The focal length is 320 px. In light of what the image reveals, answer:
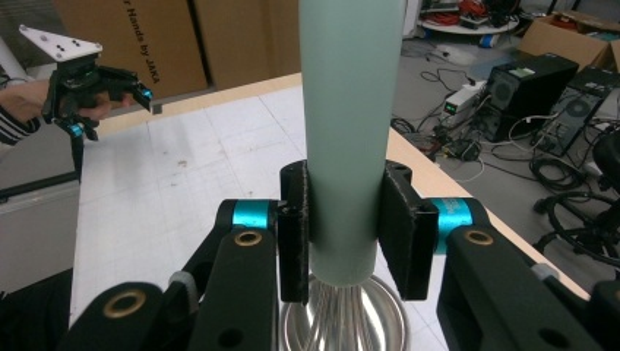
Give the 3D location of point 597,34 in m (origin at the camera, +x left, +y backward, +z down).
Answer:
(-1.786, -1.966, -0.874)

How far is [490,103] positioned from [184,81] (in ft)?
5.959

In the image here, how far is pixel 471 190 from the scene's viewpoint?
144.3 cm

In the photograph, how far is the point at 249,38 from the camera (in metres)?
1.974

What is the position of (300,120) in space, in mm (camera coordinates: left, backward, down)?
(20, -678, -116)

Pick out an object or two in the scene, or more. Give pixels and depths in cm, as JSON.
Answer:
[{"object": "brown cardboard box", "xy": [157, 44], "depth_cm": 188.4}]

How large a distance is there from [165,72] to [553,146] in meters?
2.210

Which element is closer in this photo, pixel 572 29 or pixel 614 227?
pixel 614 227

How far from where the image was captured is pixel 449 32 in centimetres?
269.4

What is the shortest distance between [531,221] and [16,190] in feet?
7.385

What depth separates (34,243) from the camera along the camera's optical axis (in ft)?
4.062

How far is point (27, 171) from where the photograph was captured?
1.543 m

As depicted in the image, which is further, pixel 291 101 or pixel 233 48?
pixel 233 48

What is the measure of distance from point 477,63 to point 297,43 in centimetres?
133.9

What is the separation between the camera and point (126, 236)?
18.24 inches

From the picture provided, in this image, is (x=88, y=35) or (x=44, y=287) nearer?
(x=44, y=287)

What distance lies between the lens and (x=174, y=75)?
2030 mm

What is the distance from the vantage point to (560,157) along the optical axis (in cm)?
153.6
